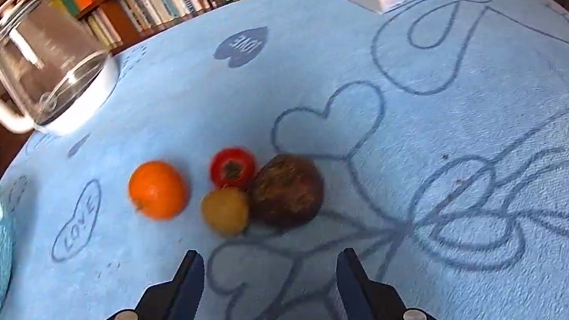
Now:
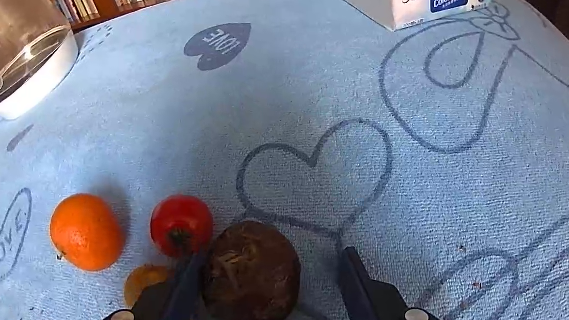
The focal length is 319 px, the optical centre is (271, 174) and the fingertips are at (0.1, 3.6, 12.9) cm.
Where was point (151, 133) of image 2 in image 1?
[199, 117]
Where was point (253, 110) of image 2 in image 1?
[277, 89]
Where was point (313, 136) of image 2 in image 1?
[324, 97]
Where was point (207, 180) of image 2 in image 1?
[248, 139]
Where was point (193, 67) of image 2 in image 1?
[225, 67]
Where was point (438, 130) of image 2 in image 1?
[419, 79]
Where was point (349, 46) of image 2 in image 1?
[347, 31]
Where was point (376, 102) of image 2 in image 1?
[370, 67]
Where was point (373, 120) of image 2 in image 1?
[368, 80]
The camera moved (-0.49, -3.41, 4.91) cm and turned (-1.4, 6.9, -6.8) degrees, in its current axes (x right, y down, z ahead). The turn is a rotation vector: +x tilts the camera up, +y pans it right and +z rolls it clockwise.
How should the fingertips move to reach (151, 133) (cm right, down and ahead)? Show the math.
In image 1: (199, 117)
Lens distortion: small
Without the rotation = (199, 117) rotated by (1.4, -6.9, 6.8) degrees = (165, 96)
Shift in y = 96 - 133 = -37 px
Pixels from centre = 96 - 174 = -78 px
Depth = (focal length · move down - pixels from centre · move ahead) / shift = (319 · (-3.41) - (-78) · 4.91) / (-37) = (-1087.79 - (-382.98)) / (-37) = -704.81 / (-37) = 19.0 cm
Right of the camera ≈ -7.6 cm
Down from the camera ≈ -2.6 cm
Offset = (right, down, depth) - fingertips = (-7.6, -2.6, 19.0) - (0.1, 3.6, 12.9) = (-7.7, -6.2, 6.1) cm
Between the fingers? no
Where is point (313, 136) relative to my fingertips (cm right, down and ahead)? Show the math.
In image 1: (324, 97)
Lens distortion: small
Without the rotation = (324, 97) rotated by (1.4, -6.9, 6.8) degrees = (294, 94)
Shift in y = 94 - 136 = -42 px
Pixels from centre = 94 - 174 = -80 px
Depth = (focal length · move down - pixels from centre · move ahead) / shift = (319 · (-3.41) - (-80) · 4.91) / (-42) = (-1087.79 - (-392.8)) / (-42) = -694.99 / (-42) = 16.5 cm
Right of the camera = (x - centre x) · depth / focal length = (313 - 271) · 16.5 / 319 = 2.2 cm
Down from the camera = (y - centre y) · depth / focal length = (136 - 174) · 16.5 / 319 = -2.0 cm
Offset = (right, down, depth) - fingertips = (2.2, -2.0, 16.5) - (0.1, 3.6, 12.9) = (2.1, -5.6, 3.6) cm
Between the fingers? no
